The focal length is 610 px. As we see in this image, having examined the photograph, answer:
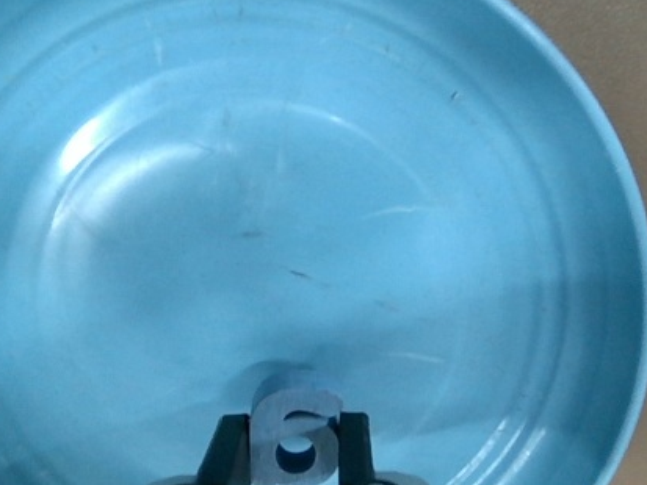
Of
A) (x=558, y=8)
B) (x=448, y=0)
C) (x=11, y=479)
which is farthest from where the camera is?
(x=11, y=479)

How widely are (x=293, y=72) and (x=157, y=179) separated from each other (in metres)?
0.045

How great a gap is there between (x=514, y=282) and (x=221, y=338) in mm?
82

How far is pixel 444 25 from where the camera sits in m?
0.137

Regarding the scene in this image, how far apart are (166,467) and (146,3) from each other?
0.129 m

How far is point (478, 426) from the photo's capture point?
17.4cm

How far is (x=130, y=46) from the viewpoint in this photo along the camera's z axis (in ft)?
0.481

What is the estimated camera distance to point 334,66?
0.149 metres

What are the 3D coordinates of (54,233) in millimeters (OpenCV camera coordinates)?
(-72, -2, 162)

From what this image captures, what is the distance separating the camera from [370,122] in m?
0.153

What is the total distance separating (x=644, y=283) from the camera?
0.463 feet

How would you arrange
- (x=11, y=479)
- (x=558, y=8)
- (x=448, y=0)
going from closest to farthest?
(x=448, y=0) → (x=558, y=8) → (x=11, y=479)

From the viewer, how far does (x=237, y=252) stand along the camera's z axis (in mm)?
163

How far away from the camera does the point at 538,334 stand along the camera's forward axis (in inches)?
6.46

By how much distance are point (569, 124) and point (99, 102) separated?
11.4 centimetres

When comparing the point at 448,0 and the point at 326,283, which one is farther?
the point at 326,283

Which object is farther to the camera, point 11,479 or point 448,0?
point 11,479

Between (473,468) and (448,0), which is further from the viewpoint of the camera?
(473,468)

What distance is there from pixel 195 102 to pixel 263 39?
0.93 inches

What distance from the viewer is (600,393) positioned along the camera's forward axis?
0.156m

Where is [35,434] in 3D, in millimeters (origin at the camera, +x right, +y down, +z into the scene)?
(-83, 55, 176)

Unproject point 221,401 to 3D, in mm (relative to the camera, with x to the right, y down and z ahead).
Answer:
(-29, 45, 175)

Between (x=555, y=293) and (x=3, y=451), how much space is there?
159mm
